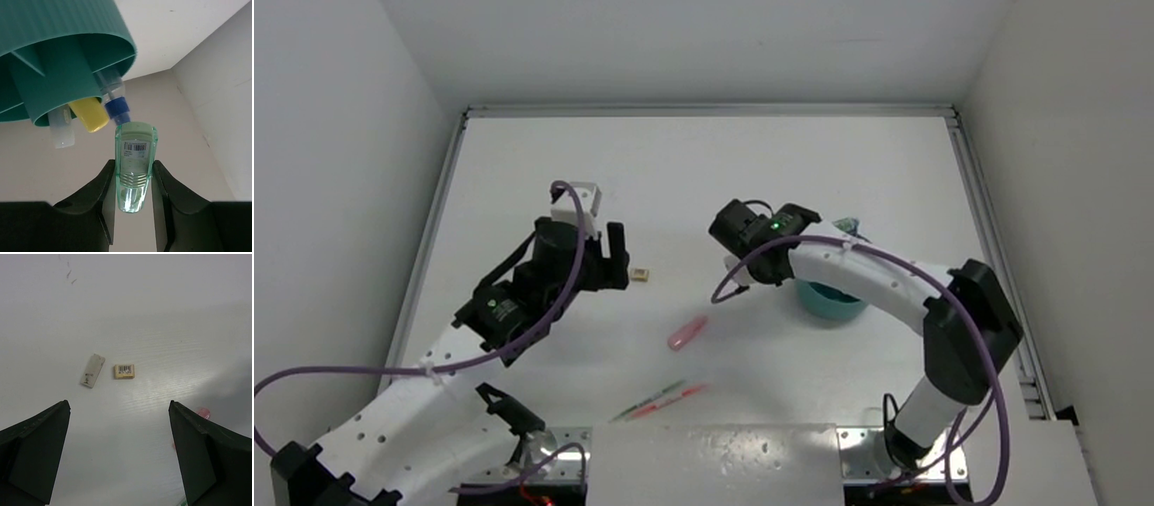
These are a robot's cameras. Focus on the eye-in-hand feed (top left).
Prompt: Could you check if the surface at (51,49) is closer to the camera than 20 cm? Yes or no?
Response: yes

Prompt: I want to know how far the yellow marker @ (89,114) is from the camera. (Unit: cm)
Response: 19.5

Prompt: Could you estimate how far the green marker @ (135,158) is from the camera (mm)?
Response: 122

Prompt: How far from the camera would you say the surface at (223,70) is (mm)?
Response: 592

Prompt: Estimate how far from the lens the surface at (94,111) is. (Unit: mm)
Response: 196

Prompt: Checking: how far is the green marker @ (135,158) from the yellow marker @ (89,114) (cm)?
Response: 8.9

